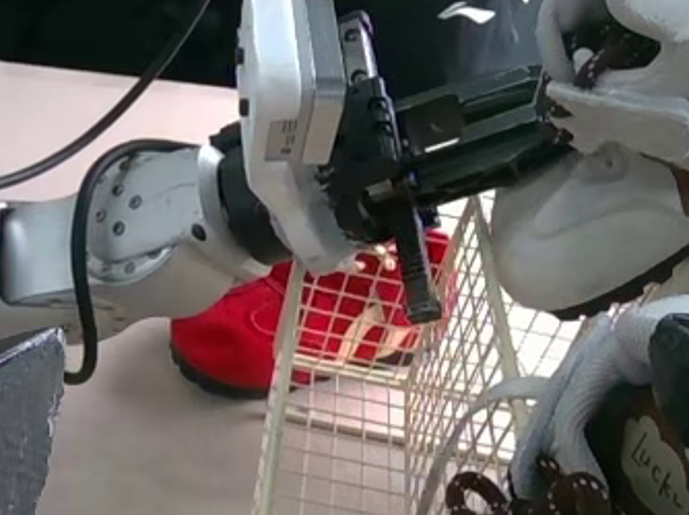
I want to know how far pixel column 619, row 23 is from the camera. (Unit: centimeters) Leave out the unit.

20.6

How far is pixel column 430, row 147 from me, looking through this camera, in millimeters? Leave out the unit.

265

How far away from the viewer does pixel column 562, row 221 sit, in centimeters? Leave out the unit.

25.2

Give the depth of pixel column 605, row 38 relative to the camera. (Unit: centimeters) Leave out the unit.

21.3

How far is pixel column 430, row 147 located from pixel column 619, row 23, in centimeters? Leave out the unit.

7.5

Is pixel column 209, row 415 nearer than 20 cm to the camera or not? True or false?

False

